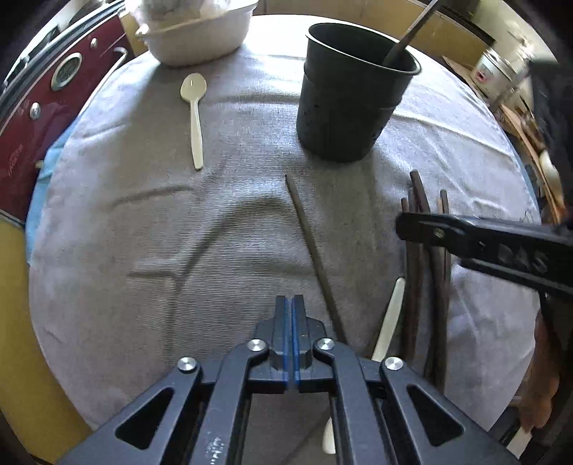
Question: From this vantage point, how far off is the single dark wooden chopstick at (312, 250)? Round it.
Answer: 14 centimetres

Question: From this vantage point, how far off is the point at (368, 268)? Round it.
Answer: 14 centimetres

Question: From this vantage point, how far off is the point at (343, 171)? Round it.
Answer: 16 centimetres

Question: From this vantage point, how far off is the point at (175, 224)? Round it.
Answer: 14 centimetres

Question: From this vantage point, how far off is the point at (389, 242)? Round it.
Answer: 14 centimetres

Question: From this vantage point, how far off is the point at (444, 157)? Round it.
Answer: 17 centimetres

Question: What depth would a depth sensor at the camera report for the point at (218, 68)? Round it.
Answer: 19 centimetres

